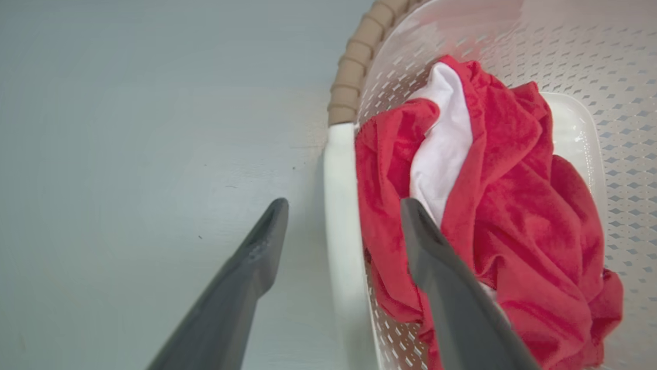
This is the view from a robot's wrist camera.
Give an estimate of the distance between the point at column 402, row 296 and the point at column 220, row 134.
[A] 7.4in
[B] 40.9in
[C] 23.1in
[D] 13.1in
A
Give an estimate of the distance between the point at column 616, row 219 and the point at column 89, row 175.
[A] 6.8in
[B] 4.2in
[C] 17.8in
[D] 11.0in
C
Give an estimate of the distance between the point at column 595, row 350 and the point at column 472, row 256.
[A] 9.1in
[B] 4.4in
[C] 2.1in
[D] 18.9in
B
How far away does the point at column 447, row 47 sit from the point where this was shot?
[A] 6.4in
[B] 14.8in
[C] 9.7in
[D] 22.5in
A
